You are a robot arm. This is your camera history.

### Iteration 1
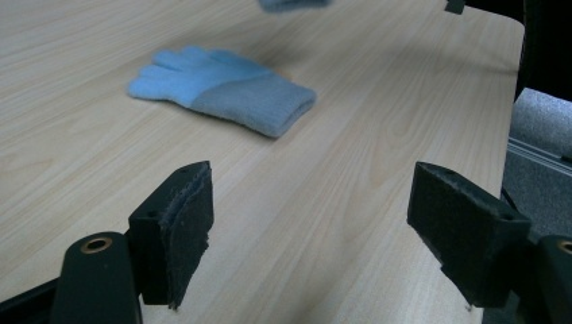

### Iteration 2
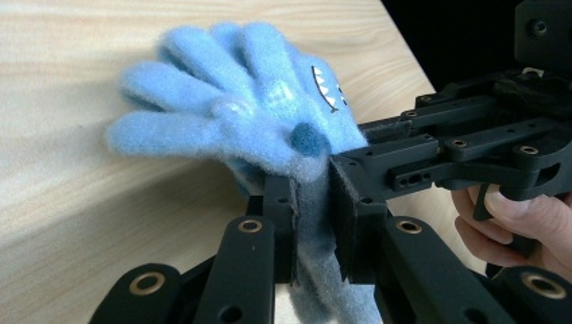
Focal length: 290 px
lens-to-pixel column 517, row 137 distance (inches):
4.6
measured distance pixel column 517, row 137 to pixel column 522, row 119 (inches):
1.3
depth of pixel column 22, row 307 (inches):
3.4
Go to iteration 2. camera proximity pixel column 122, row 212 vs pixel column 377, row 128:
pixel column 122, row 212
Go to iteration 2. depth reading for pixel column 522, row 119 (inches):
5.5
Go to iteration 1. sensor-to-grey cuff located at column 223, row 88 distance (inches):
8.1
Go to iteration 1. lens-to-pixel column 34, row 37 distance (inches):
10.2
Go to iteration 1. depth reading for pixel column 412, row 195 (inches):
3.8
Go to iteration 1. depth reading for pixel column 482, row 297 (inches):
2.8
